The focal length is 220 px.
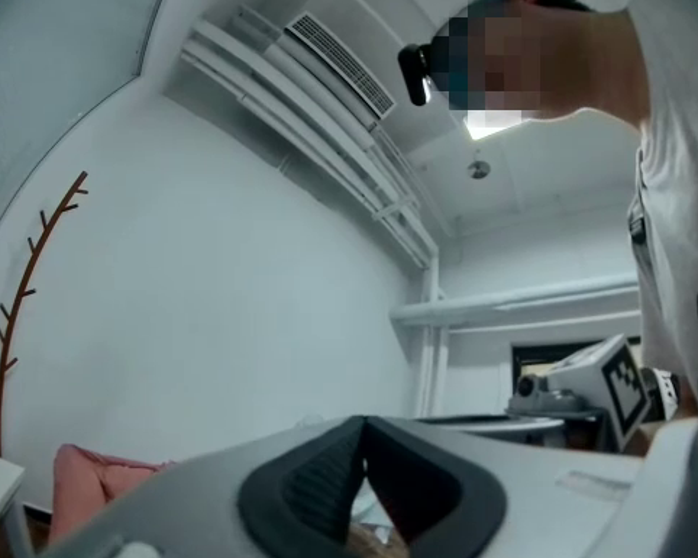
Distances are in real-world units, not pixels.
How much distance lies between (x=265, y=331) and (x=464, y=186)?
2311 mm

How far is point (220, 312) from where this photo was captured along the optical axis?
1.109 m

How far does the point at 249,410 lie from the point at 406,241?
197.2 centimetres

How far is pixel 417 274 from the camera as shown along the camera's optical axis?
2.653 metres

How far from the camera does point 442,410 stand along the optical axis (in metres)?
1.785

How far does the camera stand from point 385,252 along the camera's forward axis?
7.889ft

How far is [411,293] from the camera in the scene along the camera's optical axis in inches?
100.86

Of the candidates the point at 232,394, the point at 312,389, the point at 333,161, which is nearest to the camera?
the point at 232,394

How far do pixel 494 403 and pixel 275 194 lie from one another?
2.518 meters

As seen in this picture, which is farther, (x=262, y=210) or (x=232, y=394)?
(x=262, y=210)

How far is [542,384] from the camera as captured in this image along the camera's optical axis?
0.128 meters

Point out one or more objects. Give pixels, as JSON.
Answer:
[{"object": "pink chair", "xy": [93, 480]}]

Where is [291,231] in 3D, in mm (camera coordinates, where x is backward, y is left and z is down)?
(-1579, 416, -355)

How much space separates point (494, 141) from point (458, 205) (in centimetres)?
80.7

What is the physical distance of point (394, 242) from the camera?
2604 mm

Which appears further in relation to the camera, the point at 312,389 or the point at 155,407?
the point at 312,389

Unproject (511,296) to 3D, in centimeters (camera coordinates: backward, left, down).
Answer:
(-141.9, -122.4, 9.8)

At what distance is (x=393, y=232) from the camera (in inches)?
83.18
